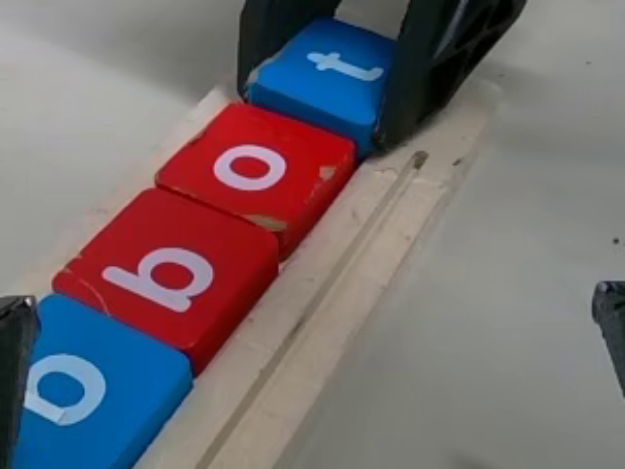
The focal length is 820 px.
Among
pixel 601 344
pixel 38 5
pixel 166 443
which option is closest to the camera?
pixel 166 443

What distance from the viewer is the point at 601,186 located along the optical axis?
6.87 inches

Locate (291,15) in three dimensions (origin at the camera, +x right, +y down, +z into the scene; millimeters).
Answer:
(-5, -50, 191)

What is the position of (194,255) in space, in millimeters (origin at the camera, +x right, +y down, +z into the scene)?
(-21, 4, 145)

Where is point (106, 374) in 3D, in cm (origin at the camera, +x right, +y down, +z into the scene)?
(-3.3, 2.2, 12.6)

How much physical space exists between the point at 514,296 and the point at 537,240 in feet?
0.054

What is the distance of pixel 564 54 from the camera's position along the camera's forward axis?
21.1cm

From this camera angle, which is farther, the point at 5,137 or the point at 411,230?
the point at 5,137

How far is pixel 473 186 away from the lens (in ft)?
0.573

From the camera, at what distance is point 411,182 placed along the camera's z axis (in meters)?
0.173

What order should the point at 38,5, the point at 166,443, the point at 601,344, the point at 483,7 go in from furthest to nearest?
the point at 38,5 > the point at 483,7 > the point at 601,344 > the point at 166,443

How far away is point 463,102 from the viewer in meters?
0.192

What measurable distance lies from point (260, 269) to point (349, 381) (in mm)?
25

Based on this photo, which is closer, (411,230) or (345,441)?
(345,441)

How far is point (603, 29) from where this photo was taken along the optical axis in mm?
219

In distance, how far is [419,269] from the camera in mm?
158

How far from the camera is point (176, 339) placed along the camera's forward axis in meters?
0.131

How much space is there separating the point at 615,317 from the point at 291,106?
3.62 inches

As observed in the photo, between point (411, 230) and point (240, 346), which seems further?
point (411, 230)

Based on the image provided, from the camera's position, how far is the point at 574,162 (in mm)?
180

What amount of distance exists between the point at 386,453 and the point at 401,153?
0.072 meters

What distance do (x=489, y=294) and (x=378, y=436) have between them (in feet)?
0.124
